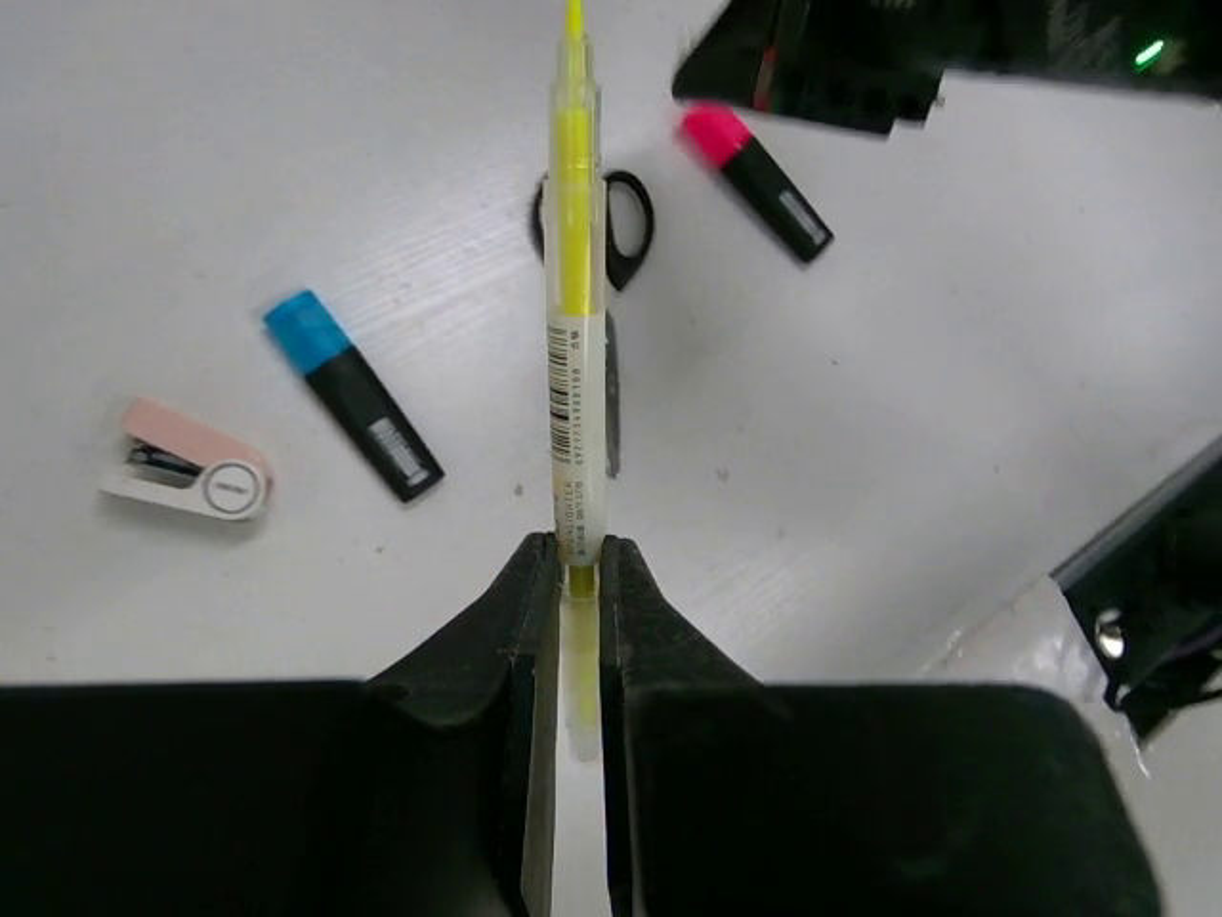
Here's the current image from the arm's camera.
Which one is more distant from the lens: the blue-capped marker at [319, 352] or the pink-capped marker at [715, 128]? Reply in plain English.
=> Of the blue-capped marker at [319, 352] and the pink-capped marker at [715, 128], the one with the larger depth is the pink-capped marker.
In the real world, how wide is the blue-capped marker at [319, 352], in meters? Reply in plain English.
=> The width across the blue-capped marker at [319, 352] works out to 0.025 m.
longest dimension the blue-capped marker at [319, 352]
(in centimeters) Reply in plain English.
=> The physical length of the blue-capped marker at [319, 352] comes to roughly 10.3 cm.
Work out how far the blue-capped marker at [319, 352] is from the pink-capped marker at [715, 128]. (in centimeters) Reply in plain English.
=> From the blue-capped marker at [319, 352] to the pink-capped marker at [715, 128] it is 23.3 cm.
